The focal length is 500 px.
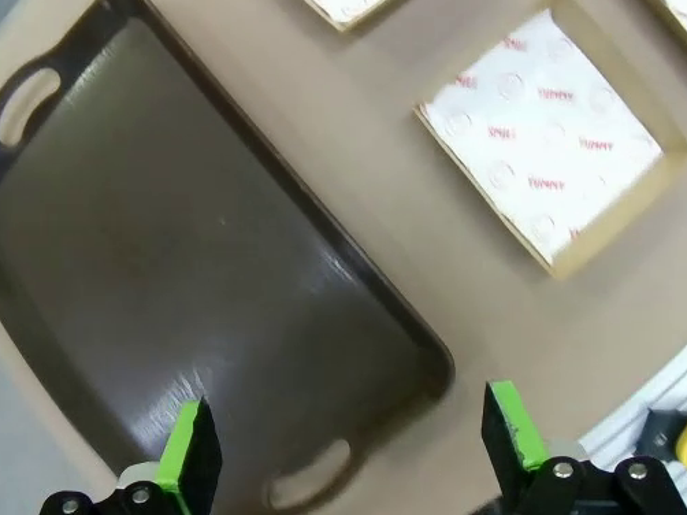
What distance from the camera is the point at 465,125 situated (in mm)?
304

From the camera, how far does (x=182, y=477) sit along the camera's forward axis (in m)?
0.099

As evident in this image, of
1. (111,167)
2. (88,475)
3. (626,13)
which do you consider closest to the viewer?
(626,13)

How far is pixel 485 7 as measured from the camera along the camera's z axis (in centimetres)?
30.4

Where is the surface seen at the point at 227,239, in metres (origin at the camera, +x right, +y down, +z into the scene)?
(-0.081, -0.013, 0.343)

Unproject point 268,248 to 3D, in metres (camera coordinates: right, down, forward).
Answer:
(-0.051, -0.006, 0.339)

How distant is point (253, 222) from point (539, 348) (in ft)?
0.715

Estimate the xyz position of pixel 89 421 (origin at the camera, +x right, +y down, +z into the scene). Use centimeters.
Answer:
(-22.2, 14.3, 37.9)

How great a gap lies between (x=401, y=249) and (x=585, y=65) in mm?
180

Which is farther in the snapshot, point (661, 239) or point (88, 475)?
point (88, 475)

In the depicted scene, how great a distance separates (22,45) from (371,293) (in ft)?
1.257

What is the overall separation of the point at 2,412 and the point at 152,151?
115.9 centimetres

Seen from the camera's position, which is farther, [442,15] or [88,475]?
[88,475]

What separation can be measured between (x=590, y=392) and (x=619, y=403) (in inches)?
1.09

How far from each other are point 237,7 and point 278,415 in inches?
11.97

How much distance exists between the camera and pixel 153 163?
1.135 feet

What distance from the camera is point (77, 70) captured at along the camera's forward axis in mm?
349

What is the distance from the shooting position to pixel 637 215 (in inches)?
10.92

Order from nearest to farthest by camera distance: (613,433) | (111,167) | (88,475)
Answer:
1. (111,167)
2. (88,475)
3. (613,433)

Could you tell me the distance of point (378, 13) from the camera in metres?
0.315

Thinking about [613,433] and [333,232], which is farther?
[613,433]

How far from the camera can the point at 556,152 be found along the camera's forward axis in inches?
11.91

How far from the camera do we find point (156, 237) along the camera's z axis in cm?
35.2
